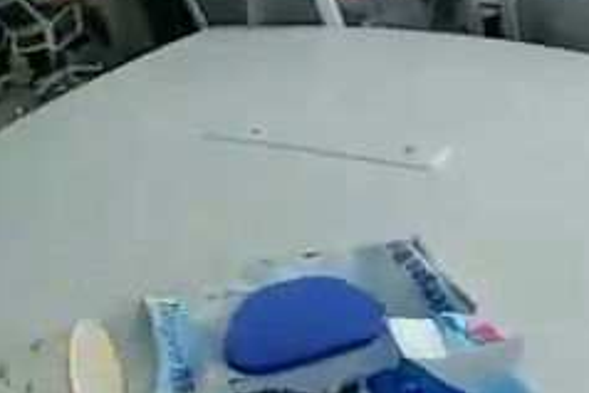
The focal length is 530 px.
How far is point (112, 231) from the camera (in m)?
0.544
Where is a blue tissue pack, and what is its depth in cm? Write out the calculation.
Location: (394, 275)
Edges: (158, 354), (470, 302)
Size in the image = sqrt((470 - 158)^2 + (354 - 302)^2) = 316 px
Actual size: about 22.3 cm
Depth = focal length * actual size / size in the image = 530 * 22.3 / 316 = 37.4 cm
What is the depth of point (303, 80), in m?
0.862
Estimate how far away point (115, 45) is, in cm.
397.7
